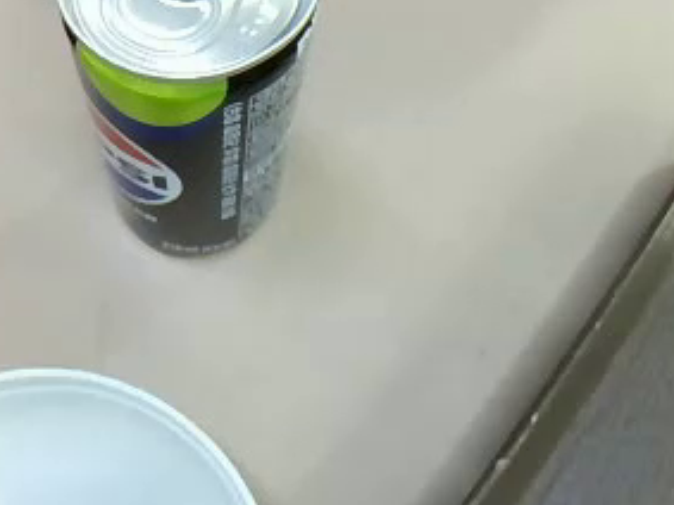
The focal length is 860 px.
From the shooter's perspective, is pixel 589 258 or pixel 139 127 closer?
pixel 139 127

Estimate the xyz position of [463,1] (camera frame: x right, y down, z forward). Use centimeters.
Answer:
(4.4, -9.0, 29.7)

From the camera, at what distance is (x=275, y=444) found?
24.6 cm

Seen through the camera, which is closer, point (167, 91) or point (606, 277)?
point (167, 91)

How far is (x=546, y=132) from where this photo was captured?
0.937ft

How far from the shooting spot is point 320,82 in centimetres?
28.1

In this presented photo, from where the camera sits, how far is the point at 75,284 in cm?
25.4

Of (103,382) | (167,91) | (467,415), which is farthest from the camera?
(467,415)

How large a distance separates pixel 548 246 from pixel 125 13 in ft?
0.54

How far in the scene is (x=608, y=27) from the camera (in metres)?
0.30

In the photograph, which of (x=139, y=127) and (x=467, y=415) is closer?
(x=139, y=127)

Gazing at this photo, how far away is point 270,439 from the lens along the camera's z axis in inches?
9.71

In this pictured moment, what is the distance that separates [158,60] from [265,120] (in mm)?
36

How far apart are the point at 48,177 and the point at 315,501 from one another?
0.426 ft

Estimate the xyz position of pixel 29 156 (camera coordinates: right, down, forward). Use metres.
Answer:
(-0.097, -0.033, 0.264)

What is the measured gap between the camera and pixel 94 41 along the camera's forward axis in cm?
15.5

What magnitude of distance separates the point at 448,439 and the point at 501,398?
0.02m

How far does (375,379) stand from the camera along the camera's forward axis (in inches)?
10.05

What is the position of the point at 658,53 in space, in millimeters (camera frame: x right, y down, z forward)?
(118, -76, 301)

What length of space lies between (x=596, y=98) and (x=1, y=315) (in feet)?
0.69

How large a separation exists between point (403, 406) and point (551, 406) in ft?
0.15

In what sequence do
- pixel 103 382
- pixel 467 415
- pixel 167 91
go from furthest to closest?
pixel 467 415, pixel 103 382, pixel 167 91

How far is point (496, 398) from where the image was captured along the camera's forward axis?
258 millimetres
